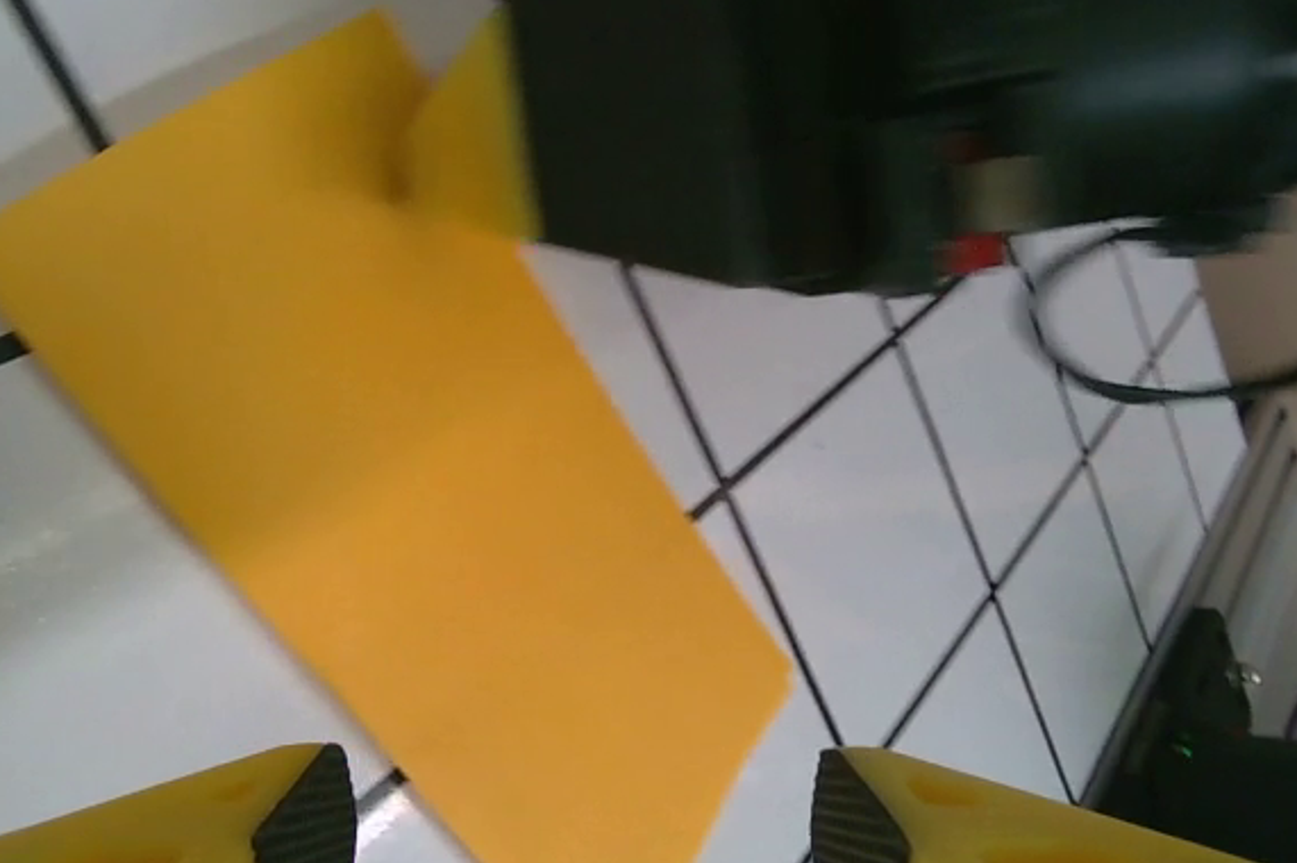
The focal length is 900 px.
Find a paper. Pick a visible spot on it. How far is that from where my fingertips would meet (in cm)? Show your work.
Where the fingertips would meet: pixel (583, 786), depth ~ 9.4 cm
Paper: pixel (335, 375), depth ~ 17.4 cm
Forward = object depth - fingertip depth = 17.4 - 9.4 = 8.0 cm
Right of the fingertips ~ -4.7 cm
Down from the fingertips ~ -5.0 cm
Straight-line distance = sqrt(forward**2 + right**2 + down**2) = sqrt(8.0**2 + (-4.7)**2 + (-5.0)**2) = 10.5 cm
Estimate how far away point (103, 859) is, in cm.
7.0
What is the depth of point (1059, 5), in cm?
10.4
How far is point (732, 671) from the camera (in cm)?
23.3
